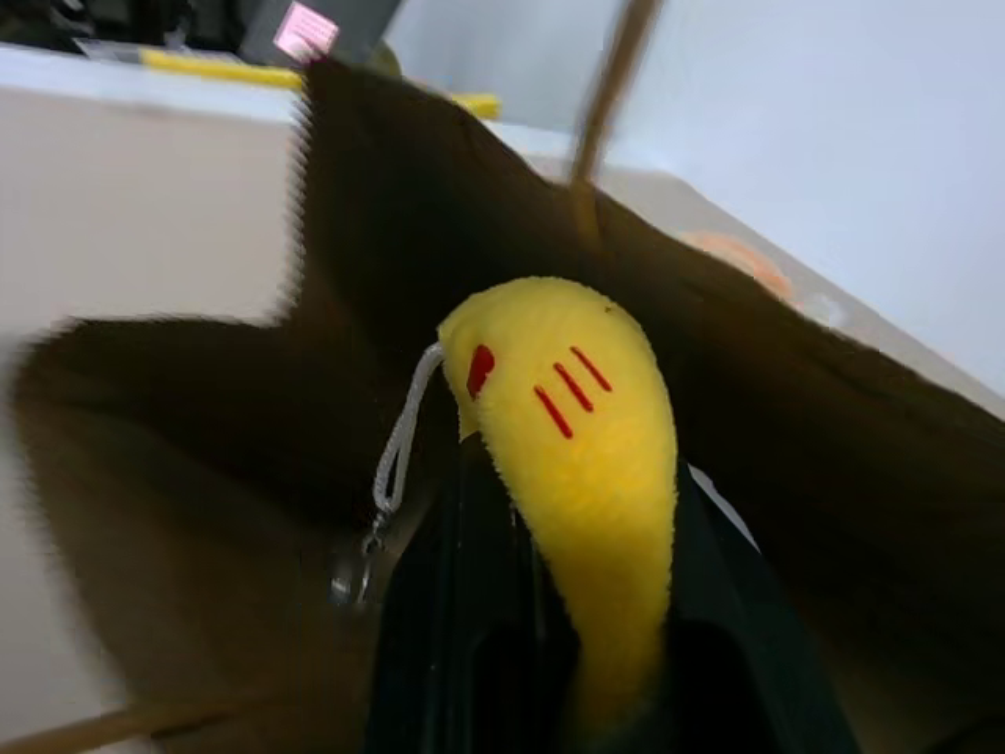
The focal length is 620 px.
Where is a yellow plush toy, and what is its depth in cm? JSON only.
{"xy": [583, 442], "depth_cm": 6.3}
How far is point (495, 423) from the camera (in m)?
0.068
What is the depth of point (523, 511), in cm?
6.3
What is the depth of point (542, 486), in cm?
6.3
